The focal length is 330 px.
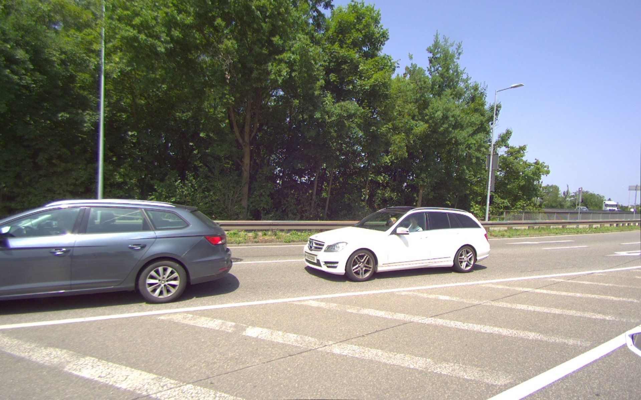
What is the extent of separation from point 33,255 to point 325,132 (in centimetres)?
1113

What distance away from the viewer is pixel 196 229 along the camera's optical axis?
5101mm

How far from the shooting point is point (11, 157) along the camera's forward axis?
41.9 feet

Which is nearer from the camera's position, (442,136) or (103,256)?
(103,256)

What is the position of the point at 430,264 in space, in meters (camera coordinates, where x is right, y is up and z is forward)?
(2.57, -1.44, 7.90)

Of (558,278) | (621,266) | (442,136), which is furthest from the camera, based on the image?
(442,136)

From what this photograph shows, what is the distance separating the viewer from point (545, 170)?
24.1 metres

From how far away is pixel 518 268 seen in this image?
308 inches

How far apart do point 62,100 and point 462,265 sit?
49.6 feet

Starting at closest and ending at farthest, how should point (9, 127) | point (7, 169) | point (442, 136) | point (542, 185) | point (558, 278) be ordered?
point (558, 278) < point (7, 169) < point (9, 127) < point (442, 136) < point (542, 185)

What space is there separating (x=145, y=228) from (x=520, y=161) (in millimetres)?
25964

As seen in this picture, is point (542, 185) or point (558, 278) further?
point (542, 185)

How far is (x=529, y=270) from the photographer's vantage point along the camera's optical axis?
7.56 m

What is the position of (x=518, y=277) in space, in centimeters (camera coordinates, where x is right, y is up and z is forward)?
(408, -151, 686)

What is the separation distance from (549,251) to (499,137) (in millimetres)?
15060

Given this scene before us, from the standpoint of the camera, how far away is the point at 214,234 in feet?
17.3

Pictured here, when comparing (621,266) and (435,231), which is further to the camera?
(621,266)

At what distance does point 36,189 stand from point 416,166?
2106cm

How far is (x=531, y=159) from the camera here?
2402 centimetres

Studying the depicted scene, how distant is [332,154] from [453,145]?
10.3 m

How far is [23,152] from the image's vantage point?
12.9m

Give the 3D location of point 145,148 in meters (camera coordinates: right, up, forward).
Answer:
(-10.11, 2.95, 18.69)

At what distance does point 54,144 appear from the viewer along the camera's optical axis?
1296 cm
